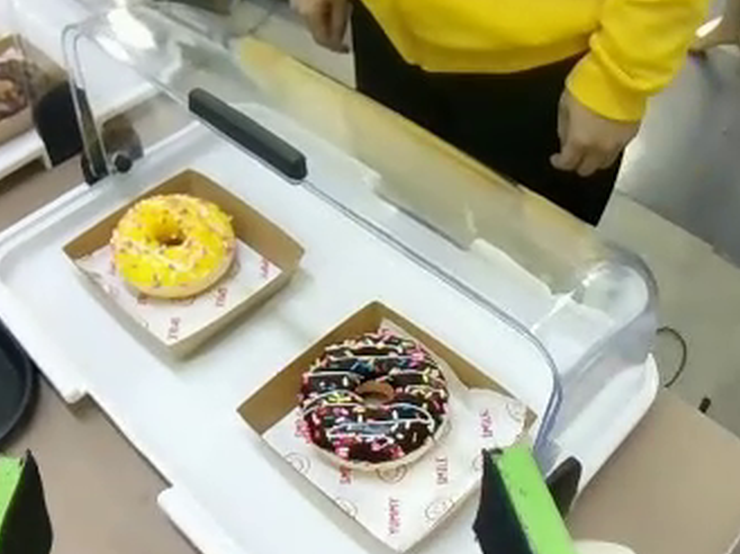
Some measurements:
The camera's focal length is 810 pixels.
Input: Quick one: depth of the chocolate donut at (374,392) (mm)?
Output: I'd estimate 502 millimeters.
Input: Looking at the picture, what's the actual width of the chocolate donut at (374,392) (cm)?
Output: 9.2 centimeters
